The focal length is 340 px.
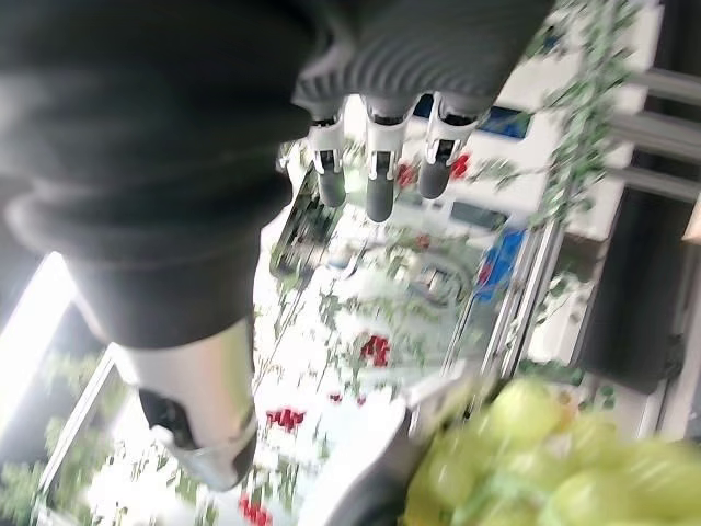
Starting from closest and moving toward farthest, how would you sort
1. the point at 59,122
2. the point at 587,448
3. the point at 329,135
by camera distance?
the point at 59,122
the point at 587,448
the point at 329,135

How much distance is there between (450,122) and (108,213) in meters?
0.121

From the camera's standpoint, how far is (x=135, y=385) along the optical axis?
77 mm

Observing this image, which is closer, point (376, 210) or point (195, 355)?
point (195, 355)

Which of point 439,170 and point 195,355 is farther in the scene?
point 439,170

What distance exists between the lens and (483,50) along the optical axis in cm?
7.8

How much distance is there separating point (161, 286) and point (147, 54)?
0.125ft

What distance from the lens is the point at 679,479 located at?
0.290 ft

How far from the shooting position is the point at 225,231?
66 millimetres

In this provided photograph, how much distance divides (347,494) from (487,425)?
0.057 meters

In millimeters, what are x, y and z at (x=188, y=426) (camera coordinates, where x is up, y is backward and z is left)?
(-35, -82, 35)

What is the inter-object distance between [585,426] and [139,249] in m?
0.135

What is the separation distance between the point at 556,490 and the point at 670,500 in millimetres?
26

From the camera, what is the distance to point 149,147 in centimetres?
5.3

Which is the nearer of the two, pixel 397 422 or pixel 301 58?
pixel 301 58

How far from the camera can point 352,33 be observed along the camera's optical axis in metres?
0.068

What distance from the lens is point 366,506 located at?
127mm

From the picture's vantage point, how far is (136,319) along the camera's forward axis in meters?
0.069

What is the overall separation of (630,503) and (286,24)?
132mm

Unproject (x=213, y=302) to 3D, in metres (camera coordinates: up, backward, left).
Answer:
(-0.005, -0.072, 0.025)

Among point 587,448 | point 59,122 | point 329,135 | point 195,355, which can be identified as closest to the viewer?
point 59,122

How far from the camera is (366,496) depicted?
0.416 feet

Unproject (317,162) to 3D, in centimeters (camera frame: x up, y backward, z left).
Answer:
(5.9, -17.3, 0.9)
